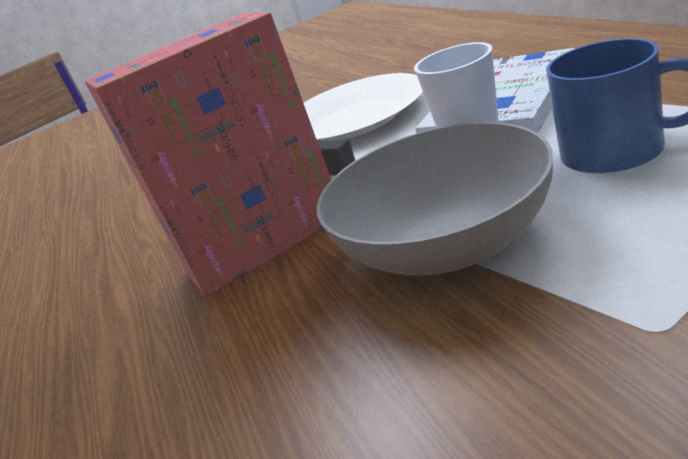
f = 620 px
Estimate the real-world distance between the cup at [460, 84] and the block at [337, 155]. In cm, please. approximately 17.9 cm
How far would I have to move to get from the bowl at [438, 197] to the spot at pixel [254, 127] in a straight line? In cm, please. approximately 17.7 cm
the depth at the bowl at [438, 197]? In cm, please. approximately 56.6 cm
Checking: how far is the cup at [460, 84] from my camera right now? In cm, please. approximately 55.5 cm
What distance separates the block at [337, 155] from the camera? In cm, please. approximately 68.6 cm
